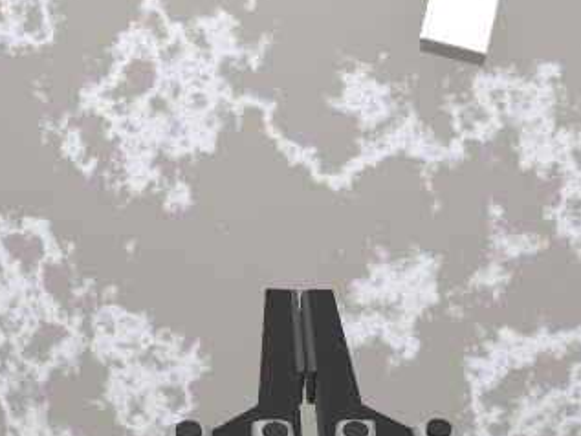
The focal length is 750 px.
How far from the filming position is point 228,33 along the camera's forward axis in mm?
293

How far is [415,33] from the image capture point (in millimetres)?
279

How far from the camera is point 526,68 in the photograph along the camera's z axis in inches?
10.68

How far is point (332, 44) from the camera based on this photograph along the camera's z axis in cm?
28.5

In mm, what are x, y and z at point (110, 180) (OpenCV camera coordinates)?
(-74, -15, 304)

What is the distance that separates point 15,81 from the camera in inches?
12.28

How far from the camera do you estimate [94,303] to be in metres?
0.307

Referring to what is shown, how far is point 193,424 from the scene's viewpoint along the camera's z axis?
12.7cm

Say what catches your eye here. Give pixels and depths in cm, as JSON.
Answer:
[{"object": "block", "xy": [459, 21], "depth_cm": 25.2}]

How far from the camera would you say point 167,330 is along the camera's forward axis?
0.987ft
